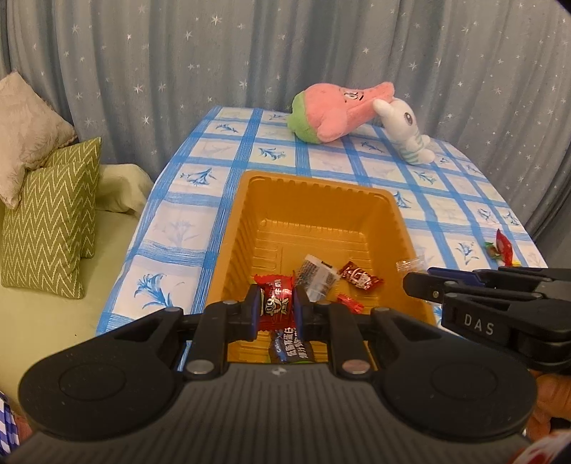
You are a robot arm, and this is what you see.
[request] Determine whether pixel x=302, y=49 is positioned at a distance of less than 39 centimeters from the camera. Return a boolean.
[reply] false
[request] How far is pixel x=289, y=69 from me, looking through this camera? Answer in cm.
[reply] 68.3 centimeters
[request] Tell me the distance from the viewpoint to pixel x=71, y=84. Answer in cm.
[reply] 61.6 centimeters
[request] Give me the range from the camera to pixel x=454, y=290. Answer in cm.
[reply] 13.6 centimeters
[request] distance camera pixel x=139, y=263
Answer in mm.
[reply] 294 millimeters
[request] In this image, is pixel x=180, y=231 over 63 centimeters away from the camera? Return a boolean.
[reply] false
